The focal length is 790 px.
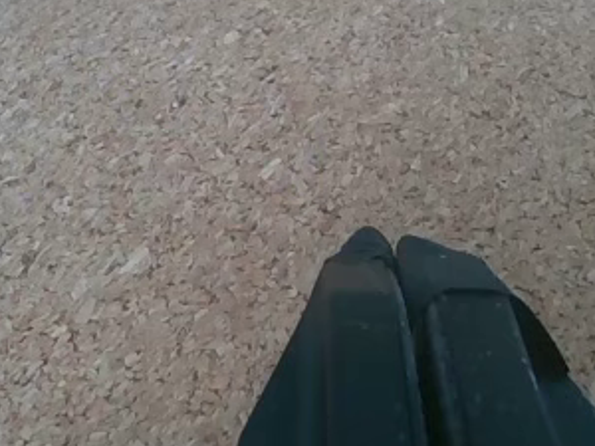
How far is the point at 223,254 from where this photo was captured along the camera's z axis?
0.374 ft

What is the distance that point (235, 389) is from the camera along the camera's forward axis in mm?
100

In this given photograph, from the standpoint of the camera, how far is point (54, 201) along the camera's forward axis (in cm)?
12.5

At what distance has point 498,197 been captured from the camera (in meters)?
0.114

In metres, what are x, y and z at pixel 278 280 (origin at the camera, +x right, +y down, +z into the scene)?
(-0.003, 0.008, 0.110)

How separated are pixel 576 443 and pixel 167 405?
53 millimetres

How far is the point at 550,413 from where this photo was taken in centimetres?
6.8

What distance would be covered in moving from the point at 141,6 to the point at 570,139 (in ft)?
0.289

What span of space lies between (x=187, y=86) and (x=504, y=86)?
55 mm

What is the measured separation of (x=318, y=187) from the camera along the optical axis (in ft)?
0.393

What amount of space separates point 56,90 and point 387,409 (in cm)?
10.2

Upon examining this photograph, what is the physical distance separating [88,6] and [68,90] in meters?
0.025

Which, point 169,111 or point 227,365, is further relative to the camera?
point 169,111

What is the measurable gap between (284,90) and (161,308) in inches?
1.82

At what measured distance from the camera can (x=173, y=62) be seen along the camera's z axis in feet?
0.472

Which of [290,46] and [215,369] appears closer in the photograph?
[215,369]

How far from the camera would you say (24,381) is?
0.105 m

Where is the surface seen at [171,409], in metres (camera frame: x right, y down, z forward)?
(-0.016, 0.024, 0.100)

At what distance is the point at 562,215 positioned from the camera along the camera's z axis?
0.362ft

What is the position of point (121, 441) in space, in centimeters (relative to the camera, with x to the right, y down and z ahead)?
(-2.2, 2.7, 9.8)
